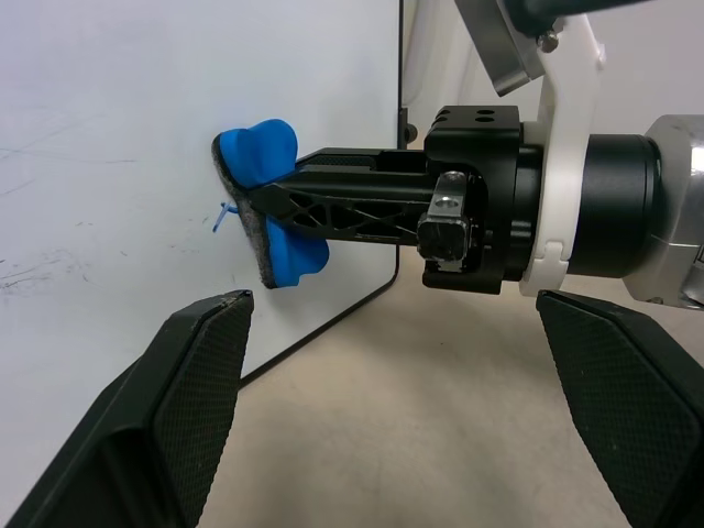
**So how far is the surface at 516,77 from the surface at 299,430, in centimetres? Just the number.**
16.9

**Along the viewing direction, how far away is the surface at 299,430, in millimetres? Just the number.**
203

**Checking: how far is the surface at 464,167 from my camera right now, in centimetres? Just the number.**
13.4

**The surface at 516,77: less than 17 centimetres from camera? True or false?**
true

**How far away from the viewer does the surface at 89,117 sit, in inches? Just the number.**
5.3

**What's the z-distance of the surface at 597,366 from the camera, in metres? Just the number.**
0.079

